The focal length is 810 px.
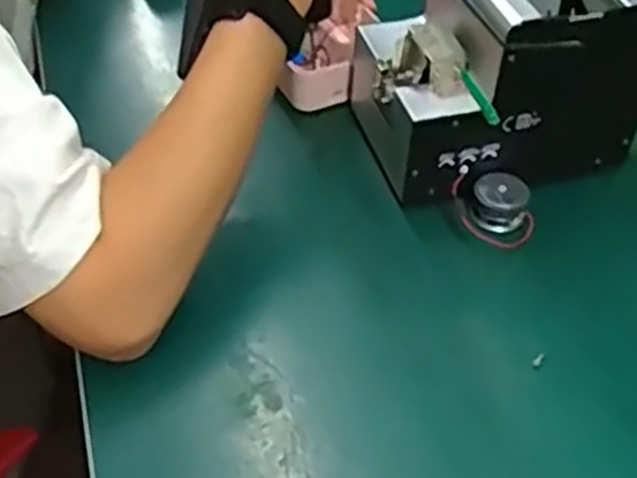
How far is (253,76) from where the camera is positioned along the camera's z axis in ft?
1.612

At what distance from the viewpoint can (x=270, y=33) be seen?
500 mm

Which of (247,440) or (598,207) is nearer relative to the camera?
(247,440)

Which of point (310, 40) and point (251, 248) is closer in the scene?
point (251, 248)

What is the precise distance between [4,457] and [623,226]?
63.0 cm

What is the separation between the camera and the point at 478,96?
54.3cm

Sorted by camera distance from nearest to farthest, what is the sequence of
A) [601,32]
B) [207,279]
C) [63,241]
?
[63,241]
[601,32]
[207,279]

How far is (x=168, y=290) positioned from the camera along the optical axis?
0.471m

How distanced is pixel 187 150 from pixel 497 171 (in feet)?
0.783

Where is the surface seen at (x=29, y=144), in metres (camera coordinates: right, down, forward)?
(-0.149, -0.049, 0.414)

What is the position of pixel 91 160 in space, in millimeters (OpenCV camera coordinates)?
(-128, -44, 452)

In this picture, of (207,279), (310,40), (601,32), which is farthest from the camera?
(310,40)

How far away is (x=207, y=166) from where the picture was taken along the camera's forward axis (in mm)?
471

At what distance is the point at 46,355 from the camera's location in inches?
23.79

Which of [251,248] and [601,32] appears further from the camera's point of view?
[251,248]

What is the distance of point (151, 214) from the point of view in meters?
0.451

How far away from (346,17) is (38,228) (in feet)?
1.248

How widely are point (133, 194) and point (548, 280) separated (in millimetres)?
282

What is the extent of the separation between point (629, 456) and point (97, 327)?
11.90 inches

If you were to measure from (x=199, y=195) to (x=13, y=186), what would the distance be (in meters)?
0.105

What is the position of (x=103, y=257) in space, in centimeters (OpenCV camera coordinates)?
(-11.7, 1.0, 43.6)

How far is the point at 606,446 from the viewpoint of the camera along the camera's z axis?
1.481ft

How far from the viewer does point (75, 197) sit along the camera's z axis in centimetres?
43.0
